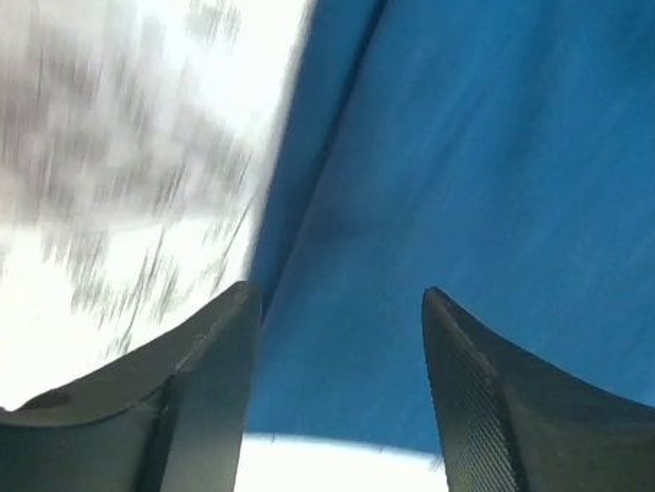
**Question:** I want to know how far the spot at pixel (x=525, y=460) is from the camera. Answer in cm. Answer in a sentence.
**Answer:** The spot at pixel (x=525, y=460) sits 6.3cm from the camera.

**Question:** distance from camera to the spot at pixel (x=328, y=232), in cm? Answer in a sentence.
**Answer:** Looking through the camera, the spot at pixel (x=328, y=232) is about 17.9cm away.

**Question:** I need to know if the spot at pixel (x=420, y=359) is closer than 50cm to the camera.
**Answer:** Yes.

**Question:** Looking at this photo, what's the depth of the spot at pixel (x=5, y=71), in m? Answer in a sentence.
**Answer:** In this image, the depth of the spot at pixel (x=5, y=71) is roughly 0.143m.

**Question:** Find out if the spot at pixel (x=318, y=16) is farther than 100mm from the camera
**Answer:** Yes.

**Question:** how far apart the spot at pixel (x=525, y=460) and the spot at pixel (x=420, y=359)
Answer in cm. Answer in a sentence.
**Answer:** The segment joining the spot at pixel (x=525, y=460) and the spot at pixel (x=420, y=359) has a length of 14.6cm.

